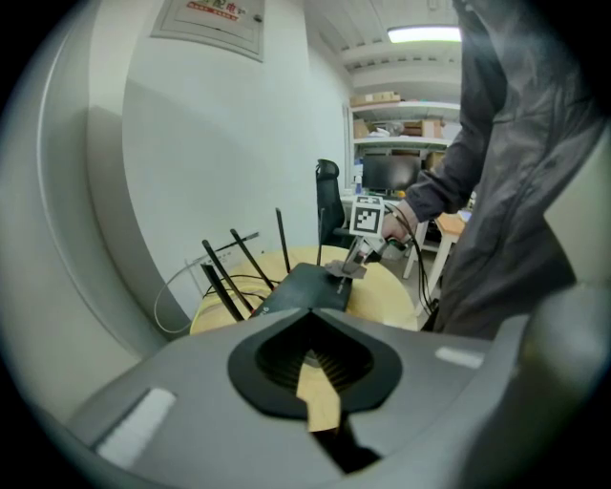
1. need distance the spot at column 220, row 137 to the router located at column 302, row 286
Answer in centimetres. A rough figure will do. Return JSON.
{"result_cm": 56}
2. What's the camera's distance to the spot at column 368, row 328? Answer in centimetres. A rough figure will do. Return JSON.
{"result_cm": 7}
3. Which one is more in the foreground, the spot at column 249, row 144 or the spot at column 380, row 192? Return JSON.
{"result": "spot at column 249, row 144"}
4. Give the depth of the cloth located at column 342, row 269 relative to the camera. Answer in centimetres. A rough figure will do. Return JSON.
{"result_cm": 37}
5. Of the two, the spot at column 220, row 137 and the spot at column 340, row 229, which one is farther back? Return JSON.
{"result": "spot at column 340, row 229"}
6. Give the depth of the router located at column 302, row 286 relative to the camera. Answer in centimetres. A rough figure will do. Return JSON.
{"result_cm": 35}
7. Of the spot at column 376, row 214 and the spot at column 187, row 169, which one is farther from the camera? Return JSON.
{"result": "spot at column 187, row 169"}
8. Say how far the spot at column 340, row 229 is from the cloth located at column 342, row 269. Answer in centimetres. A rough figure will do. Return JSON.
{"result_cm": 65}
